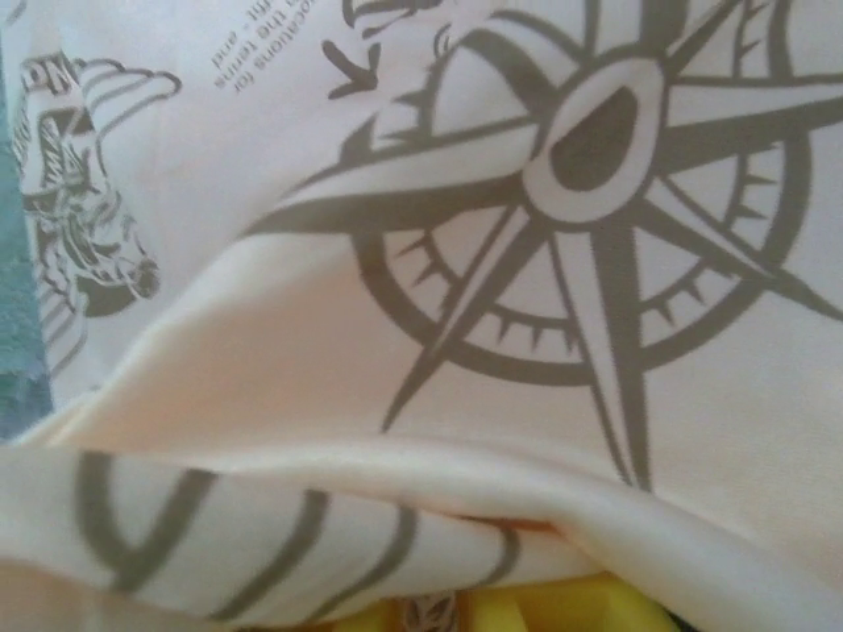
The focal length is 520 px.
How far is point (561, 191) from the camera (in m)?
0.087
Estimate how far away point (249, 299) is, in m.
0.083
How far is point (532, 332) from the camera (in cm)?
8.4
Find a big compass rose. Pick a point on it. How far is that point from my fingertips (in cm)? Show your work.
Where the fingertips would meet: at (429, 511), depth ≈ 9.3 cm
Big compass rose: at (598, 132), depth ≈ 8.6 cm
Ahead = object depth − fingertip depth = 8.6 − 9.3 = -0.7 cm
Right of the fingertips ≈ 2.8 cm
Down from the fingertips ≈ -6.6 cm
Total distance = √(ahead² + right² + down²) = √((-0.7)² + 2.8² + (-6.6)²) = 7.2 cm
